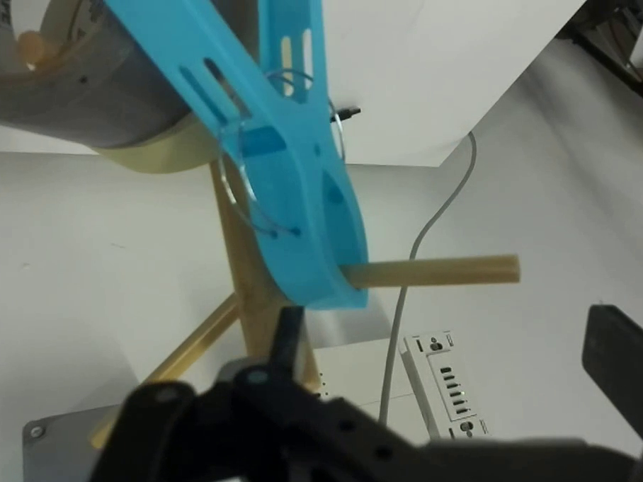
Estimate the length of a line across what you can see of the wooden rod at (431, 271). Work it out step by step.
Physical size ≈ 5.8 cm
Endpoints: (345, 275), (519, 268)
Apparent size = √((519 - 345)² + (275 - 268)²) = 174 px
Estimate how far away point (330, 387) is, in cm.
48.1
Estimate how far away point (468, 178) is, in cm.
88.4
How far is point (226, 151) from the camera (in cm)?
15.7
